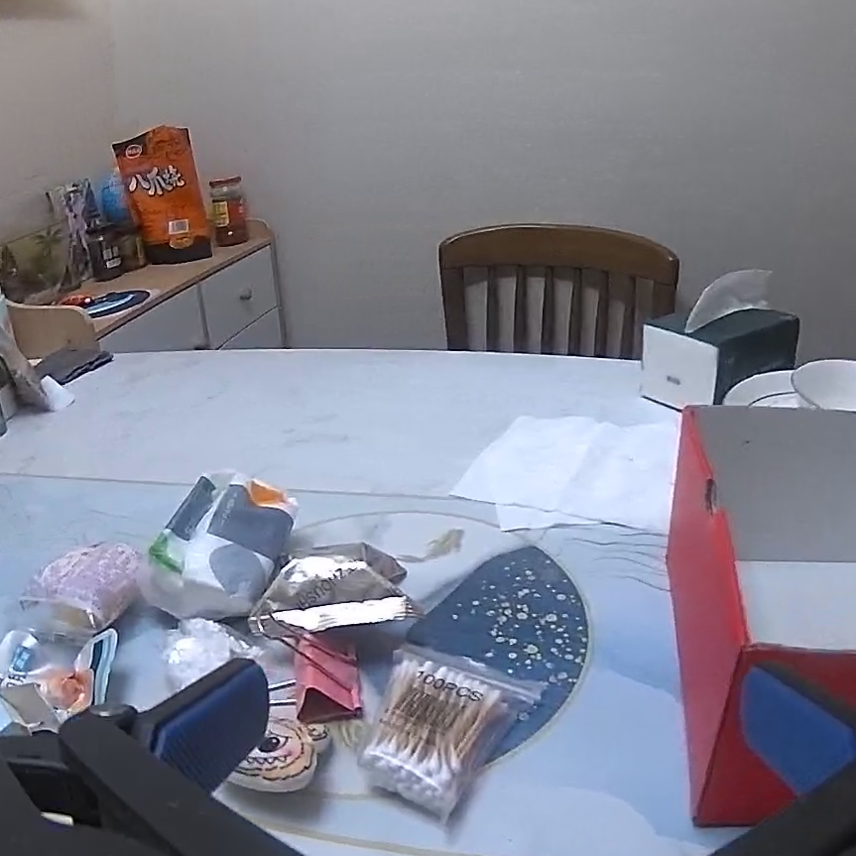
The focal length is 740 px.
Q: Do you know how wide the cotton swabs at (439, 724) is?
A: 56 mm
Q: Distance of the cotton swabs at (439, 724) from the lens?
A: 327 mm
